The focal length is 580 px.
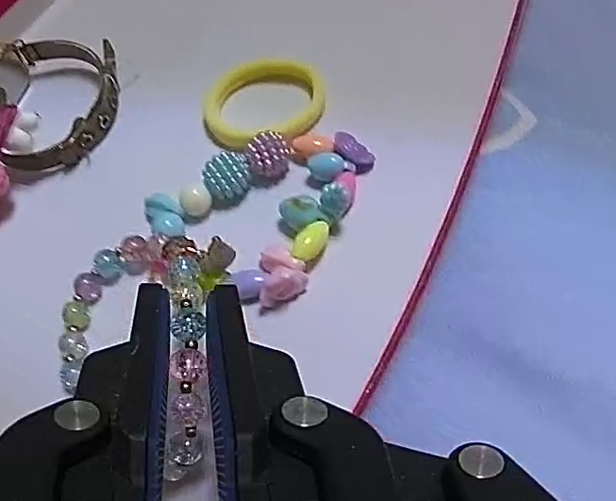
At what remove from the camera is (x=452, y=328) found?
0.466ft

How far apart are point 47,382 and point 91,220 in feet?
0.18

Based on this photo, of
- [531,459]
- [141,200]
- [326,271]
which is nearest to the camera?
[531,459]

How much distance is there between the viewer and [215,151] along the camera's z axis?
181 millimetres

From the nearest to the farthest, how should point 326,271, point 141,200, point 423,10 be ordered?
point 326,271
point 141,200
point 423,10

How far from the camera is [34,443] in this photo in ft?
0.23

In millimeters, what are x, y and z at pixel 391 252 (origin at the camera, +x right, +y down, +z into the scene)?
(22, 1, 154)

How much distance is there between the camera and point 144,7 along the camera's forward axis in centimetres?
22.3

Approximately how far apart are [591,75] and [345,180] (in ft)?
0.31

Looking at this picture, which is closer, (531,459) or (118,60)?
(531,459)

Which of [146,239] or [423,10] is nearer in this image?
[146,239]

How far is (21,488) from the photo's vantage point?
0.202 feet

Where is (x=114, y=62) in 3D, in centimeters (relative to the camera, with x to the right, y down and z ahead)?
(-7.2, -7.0, 20.1)

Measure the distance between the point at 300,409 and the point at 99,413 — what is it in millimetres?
29

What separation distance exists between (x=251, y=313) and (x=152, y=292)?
0.129ft

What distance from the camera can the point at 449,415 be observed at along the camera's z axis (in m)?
0.13

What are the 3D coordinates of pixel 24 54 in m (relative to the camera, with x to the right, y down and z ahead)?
(-0.111, -0.077, 0.201)

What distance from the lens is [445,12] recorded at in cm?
19.3

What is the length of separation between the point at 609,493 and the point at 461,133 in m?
0.11

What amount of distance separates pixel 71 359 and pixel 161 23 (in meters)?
0.14

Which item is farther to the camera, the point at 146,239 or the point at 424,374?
the point at 146,239

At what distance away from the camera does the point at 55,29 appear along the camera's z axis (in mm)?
227

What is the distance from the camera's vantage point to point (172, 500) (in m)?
0.13
